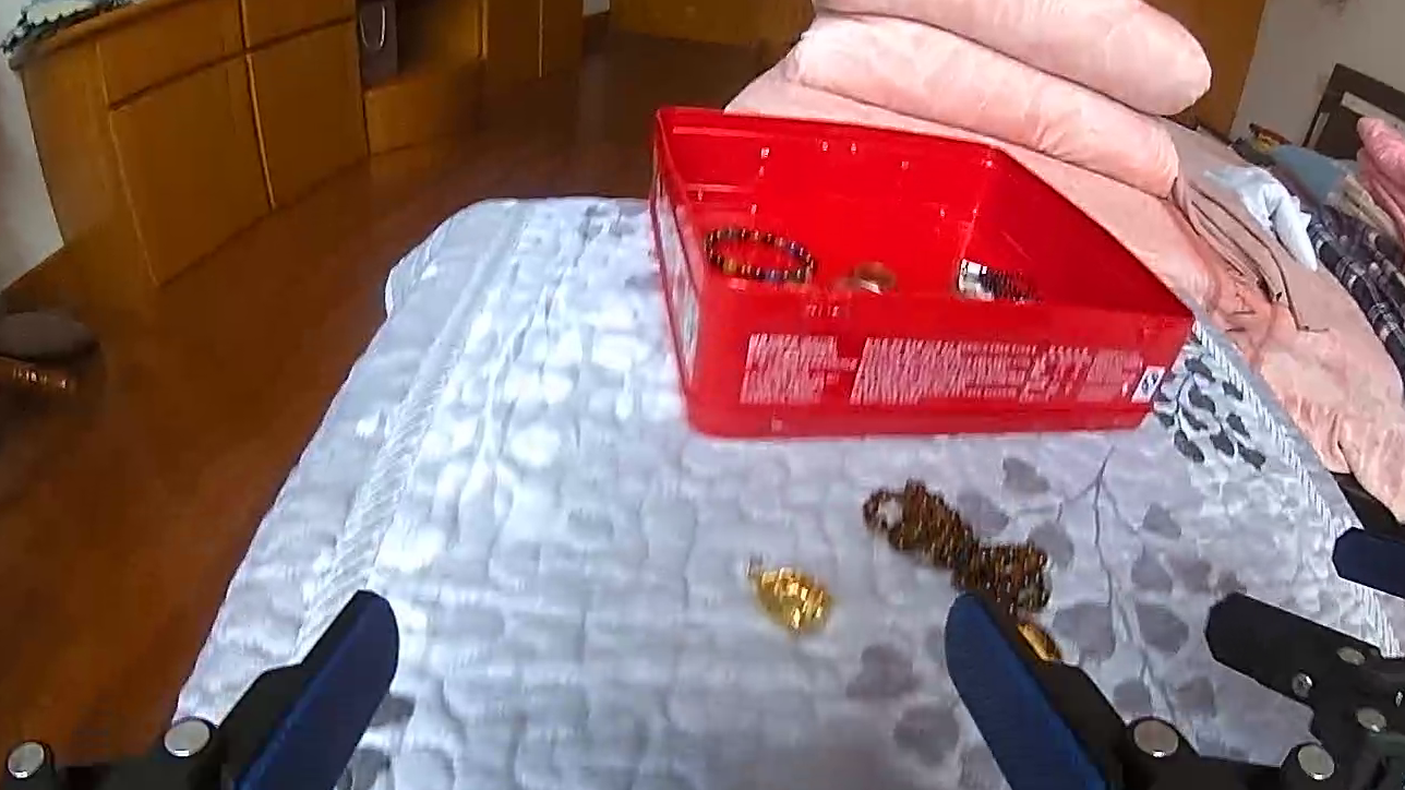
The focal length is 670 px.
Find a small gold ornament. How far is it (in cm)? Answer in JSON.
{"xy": [792, 597], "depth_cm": 20.3}
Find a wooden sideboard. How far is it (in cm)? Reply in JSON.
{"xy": [192, 109], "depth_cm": 102.6}
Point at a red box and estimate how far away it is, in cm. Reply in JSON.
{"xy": [823, 356], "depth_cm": 23.7}
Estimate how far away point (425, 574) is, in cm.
20.2
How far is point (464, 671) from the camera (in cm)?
17.8
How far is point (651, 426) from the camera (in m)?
0.26
